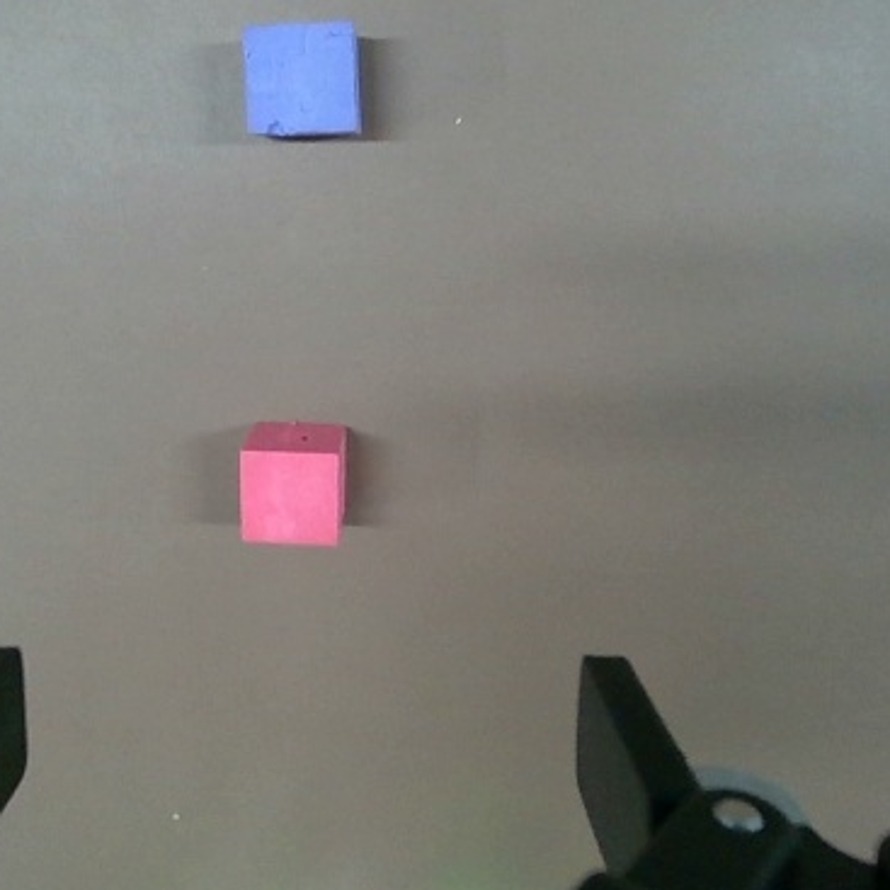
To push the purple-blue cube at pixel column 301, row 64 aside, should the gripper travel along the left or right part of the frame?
Left
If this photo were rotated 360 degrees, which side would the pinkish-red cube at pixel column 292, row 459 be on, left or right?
Left
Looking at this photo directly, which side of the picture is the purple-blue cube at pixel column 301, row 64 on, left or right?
Left
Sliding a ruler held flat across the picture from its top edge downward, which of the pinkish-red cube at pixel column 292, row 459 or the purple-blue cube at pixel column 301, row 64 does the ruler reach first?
The purple-blue cube
